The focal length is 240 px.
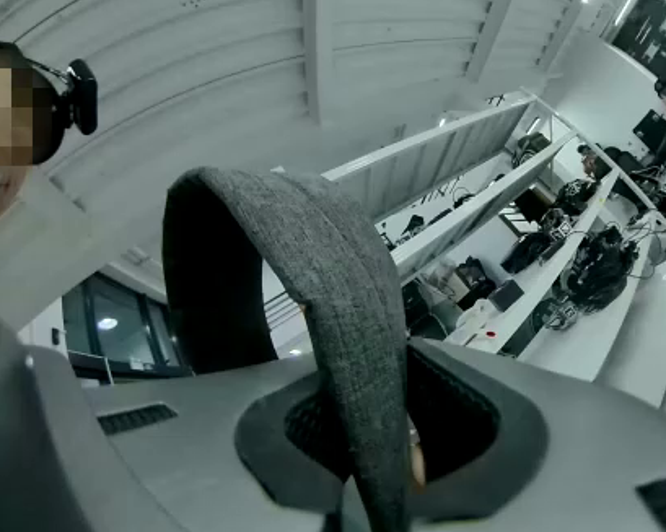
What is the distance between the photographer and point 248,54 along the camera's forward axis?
1159 mm

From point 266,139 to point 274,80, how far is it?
40.6cm

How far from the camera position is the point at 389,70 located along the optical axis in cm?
166.2

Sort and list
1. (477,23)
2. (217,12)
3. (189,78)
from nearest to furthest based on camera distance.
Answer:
(217,12) → (189,78) → (477,23)

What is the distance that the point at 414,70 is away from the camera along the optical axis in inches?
68.76

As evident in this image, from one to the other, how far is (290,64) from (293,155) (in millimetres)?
653

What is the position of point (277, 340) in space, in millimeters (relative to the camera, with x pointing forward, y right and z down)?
(6246, -1366, 1822)

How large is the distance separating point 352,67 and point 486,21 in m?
1.632

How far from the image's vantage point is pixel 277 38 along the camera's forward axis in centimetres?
113.3

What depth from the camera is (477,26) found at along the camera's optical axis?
4.693 ft

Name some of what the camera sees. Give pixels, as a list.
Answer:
- grey woven strap [336,280]

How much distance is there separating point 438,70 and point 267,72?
1.771m

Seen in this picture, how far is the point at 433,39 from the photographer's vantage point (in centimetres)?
148.7

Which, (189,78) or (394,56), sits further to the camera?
(394,56)

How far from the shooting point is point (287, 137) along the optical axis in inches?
63.95

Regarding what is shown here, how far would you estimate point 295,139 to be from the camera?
1.642 m

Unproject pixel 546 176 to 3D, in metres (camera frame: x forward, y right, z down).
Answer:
(1.460, 1.766, -0.696)

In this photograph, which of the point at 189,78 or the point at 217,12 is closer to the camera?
the point at 217,12
